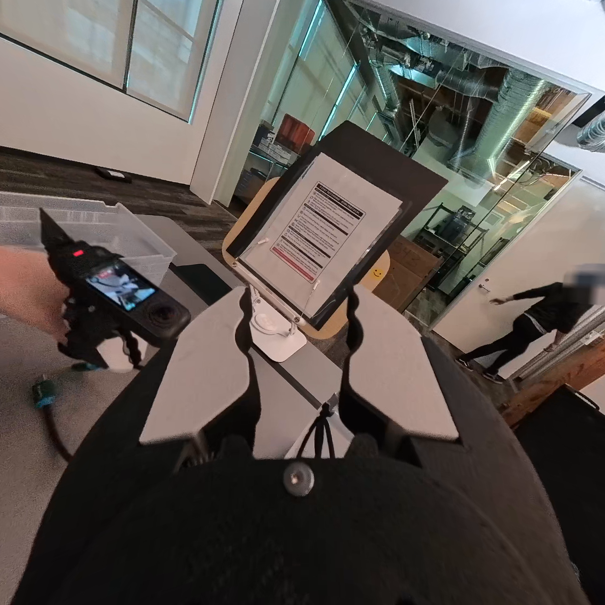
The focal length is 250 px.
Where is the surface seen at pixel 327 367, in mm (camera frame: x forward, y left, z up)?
(675, -66, -174)

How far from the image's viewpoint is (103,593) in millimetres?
38

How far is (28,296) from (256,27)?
3.66 m

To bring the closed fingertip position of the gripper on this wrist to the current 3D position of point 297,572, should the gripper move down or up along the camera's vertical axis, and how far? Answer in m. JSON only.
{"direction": "down", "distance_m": 0.049}

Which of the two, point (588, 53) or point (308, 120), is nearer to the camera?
point (588, 53)

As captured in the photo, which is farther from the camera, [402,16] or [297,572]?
[402,16]

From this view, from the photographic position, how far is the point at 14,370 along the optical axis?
0.34 meters

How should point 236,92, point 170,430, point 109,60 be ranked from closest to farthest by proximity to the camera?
point 170,430
point 109,60
point 236,92

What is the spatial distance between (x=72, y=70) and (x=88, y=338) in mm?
3026

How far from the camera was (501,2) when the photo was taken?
6.134 ft

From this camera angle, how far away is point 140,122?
8.457ft

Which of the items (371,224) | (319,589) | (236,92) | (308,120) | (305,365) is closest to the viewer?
(319,589)

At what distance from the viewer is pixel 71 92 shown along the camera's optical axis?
207.2 cm

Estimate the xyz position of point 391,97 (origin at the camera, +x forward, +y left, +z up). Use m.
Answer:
(4.779, -1.682, 3.865)

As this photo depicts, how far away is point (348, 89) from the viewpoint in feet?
15.98

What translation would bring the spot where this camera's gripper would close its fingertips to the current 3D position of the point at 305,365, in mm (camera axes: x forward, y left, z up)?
(496, -9, -166)

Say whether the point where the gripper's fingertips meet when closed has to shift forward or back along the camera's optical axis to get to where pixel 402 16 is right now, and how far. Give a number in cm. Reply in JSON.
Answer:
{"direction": "forward", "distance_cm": 203.2}

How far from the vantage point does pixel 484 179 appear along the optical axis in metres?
4.89

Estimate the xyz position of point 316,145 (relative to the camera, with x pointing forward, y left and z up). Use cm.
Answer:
(54.0, -3.1, 33.5)

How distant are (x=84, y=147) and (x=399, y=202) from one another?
123.92 inches

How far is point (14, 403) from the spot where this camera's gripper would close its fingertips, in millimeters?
414

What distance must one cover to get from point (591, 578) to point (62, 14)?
391.6 cm

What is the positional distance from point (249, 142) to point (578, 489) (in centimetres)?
391.5

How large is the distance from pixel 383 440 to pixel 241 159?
12.839 feet

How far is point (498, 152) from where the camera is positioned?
4.51 m

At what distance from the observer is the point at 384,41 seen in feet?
10.94

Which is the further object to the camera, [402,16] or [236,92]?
[236,92]
